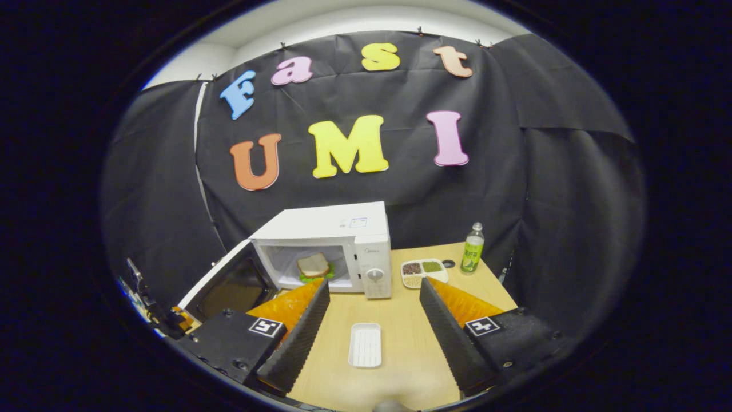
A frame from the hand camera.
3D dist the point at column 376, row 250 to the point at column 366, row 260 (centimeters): 4.2
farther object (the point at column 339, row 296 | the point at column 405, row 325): point at column 339, row 296
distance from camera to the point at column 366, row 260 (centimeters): 44.1
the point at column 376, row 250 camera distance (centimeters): 43.0
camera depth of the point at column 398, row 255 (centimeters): 75.7
